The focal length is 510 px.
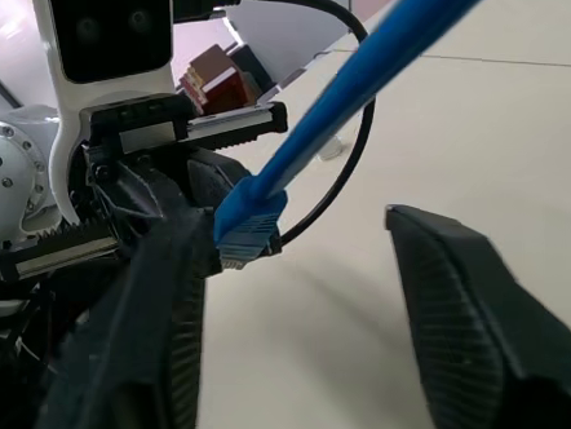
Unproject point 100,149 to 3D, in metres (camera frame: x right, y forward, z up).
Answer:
(-0.065, 0.175, 0.023)

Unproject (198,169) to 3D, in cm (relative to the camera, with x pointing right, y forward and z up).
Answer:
(-2.9, 16.9, 1.5)

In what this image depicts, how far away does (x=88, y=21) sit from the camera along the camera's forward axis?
0.160 metres

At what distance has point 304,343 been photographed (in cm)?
31.6

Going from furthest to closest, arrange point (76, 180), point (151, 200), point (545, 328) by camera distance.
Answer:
point (76, 180)
point (151, 200)
point (545, 328)

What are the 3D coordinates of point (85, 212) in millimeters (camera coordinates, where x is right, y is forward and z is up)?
(-81, 203, 1)

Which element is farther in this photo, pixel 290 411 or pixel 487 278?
pixel 290 411

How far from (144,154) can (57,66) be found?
4.2 centimetres

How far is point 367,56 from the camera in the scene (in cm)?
7.1

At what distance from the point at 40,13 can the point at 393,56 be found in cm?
13.4

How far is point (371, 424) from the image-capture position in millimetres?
250

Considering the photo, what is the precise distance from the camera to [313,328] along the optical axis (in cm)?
32.0

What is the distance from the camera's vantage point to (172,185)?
0.503 feet

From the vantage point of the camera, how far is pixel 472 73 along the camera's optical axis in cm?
44.2

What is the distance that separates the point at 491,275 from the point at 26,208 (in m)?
0.260

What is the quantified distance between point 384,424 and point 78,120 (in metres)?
0.190

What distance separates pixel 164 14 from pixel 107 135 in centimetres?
4.7

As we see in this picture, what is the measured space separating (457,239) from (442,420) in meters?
0.027

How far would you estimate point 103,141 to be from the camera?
17.6 centimetres

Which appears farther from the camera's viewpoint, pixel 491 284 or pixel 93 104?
pixel 93 104

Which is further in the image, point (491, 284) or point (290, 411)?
point (290, 411)

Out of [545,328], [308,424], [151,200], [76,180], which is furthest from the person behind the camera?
[308,424]

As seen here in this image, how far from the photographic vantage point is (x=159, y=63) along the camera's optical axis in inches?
7.16
